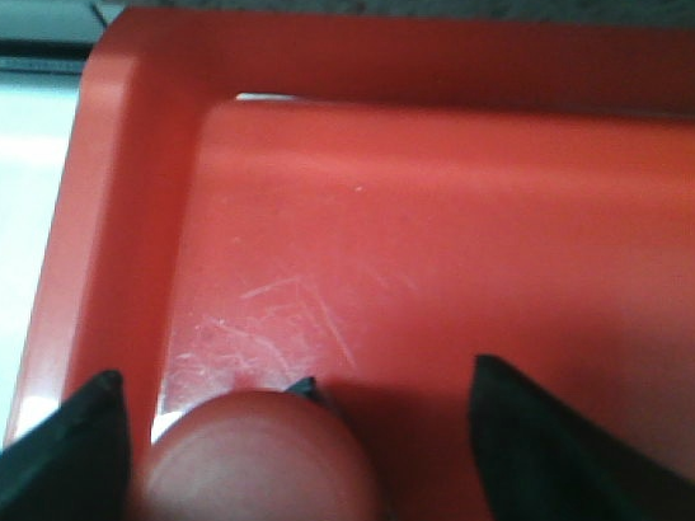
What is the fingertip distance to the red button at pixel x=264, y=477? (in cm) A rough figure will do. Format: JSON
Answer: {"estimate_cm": 3}
